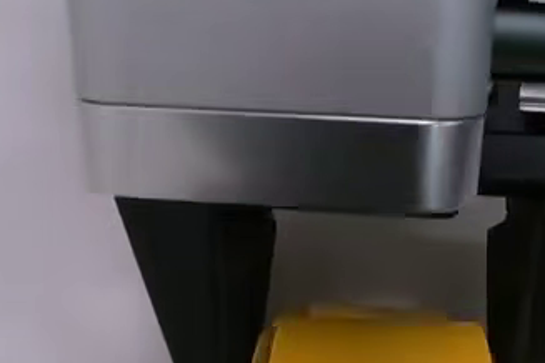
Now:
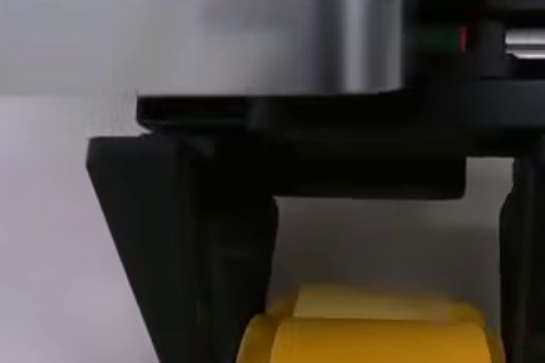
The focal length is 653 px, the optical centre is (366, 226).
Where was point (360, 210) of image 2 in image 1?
[351, 220]
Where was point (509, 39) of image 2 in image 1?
[521, 95]
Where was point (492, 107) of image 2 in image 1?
[507, 162]
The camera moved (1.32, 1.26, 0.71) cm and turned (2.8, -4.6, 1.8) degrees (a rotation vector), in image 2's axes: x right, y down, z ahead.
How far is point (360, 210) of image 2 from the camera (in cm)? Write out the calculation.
Match in image 1: (351, 220)
Lens distortion: small
With the camera's turn undone = (351, 220) rotated by (-2.8, 4.6, -1.8) degrees = (404, 252)
Disparity in x = 404 - 360 = 44 px
Pixels from centre = 404 - 366 = 38 px
Depth = (focal length * move right - pixels from centre * move ahead) / disparity = (653 * 1.32 - 38 * 0.71) / 44 = (861.96 - 26.98) / 44 = 834.98 / 44 = 19.0 cm
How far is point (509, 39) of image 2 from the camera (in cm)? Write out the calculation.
Match in image 1: (521, 95)
Lens distortion: small
With the camera's turn undone = (521, 95) rotated by (-2.8, 4.6, -1.8) degrees = (572, 120)
Disparity in y = 120 - 39 = 81 px
Pixels from centre = 120 - 226 = -106 px
Depth = (focal length * move down - pixels from centre * move ahead) / disparity = (653 * 1.26 - (-106) * 0.71) / 81 = (822.78 - (-75.26)) / 81 = 898.04 / 81 = 11.1 cm
